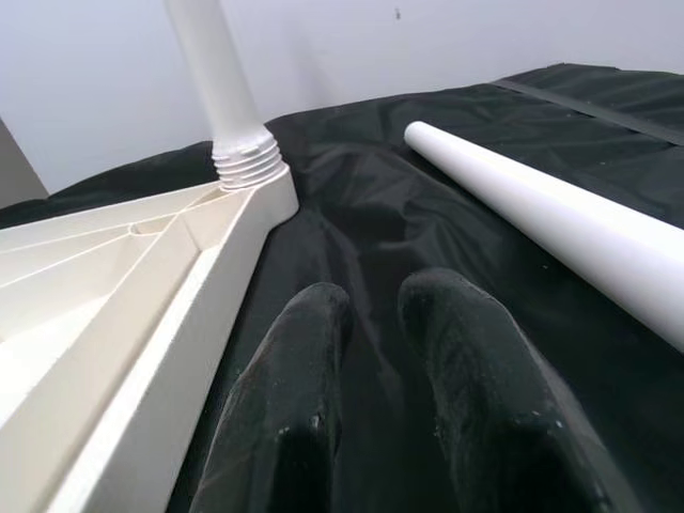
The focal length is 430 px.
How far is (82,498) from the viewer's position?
99 mm

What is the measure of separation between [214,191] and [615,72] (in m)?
0.408

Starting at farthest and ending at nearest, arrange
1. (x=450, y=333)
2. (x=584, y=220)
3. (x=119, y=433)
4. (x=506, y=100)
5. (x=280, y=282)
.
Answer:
(x=506, y=100)
(x=280, y=282)
(x=584, y=220)
(x=119, y=433)
(x=450, y=333)

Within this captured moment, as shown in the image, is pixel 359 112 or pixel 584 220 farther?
pixel 359 112

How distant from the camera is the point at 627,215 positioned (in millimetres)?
149

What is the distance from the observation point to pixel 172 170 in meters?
0.454

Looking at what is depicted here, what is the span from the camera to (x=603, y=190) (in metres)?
0.230

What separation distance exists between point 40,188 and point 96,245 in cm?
36.0

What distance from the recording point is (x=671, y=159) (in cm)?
24.7

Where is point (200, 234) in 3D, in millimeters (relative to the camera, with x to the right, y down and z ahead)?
(-87, -10, 264)

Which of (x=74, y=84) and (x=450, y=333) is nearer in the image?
(x=450, y=333)

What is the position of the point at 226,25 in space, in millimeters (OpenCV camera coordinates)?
(-71, -139, 264)

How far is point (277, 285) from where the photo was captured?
0.222m

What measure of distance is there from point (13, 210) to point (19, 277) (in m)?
0.249

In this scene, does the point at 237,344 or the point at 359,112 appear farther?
the point at 359,112

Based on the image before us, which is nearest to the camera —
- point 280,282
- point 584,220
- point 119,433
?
point 119,433

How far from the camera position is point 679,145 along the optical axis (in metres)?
0.260

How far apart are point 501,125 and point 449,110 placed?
0.079m

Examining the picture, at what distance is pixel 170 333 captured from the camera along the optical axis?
0.485 feet

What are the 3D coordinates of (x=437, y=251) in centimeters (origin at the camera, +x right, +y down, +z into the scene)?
(4.7, 0.0, 21.5)

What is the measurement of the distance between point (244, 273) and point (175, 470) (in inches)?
4.19

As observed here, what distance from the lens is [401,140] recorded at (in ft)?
1.232

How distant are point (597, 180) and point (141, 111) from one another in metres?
0.490
